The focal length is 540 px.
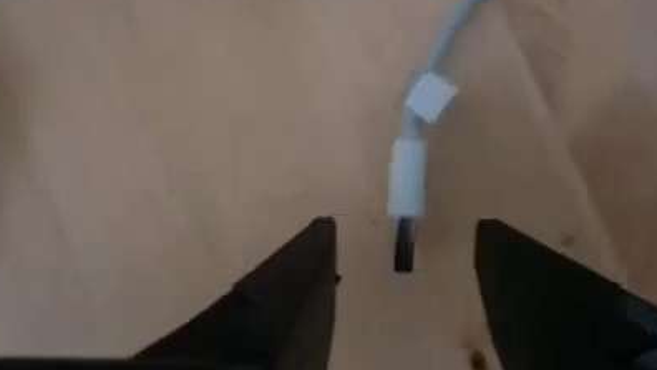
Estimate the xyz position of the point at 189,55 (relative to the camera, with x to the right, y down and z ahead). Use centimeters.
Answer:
(-3.9, -3.7, 15.2)

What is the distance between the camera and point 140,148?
0.158 metres

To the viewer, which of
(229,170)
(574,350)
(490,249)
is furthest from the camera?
(229,170)

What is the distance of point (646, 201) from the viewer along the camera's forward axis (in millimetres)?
128

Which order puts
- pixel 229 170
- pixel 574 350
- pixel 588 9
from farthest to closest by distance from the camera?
pixel 229 170 → pixel 588 9 → pixel 574 350

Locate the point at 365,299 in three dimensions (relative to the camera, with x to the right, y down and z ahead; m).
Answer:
(0.010, 0.030, 0.145)

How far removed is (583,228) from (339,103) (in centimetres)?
7.0

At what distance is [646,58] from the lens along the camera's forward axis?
12.6 centimetres

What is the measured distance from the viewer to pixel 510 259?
0.086 meters

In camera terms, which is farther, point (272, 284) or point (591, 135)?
point (591, 135)

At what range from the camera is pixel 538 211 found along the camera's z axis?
134 millimetres

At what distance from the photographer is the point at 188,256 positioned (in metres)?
0.156

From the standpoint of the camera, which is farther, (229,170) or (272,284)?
(229,170)

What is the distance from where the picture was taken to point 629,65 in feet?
0.415

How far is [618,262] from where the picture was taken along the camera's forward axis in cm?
13.0

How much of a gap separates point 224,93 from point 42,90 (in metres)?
0.059

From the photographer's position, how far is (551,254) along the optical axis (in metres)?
0.086

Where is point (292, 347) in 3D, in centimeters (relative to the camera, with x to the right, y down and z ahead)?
(-0.4, 2.0, 6.8)

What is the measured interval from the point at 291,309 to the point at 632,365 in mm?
39

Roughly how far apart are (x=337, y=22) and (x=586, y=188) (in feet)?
0.252

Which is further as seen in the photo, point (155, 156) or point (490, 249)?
point (155, 156)

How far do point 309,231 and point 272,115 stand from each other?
0.058 meters
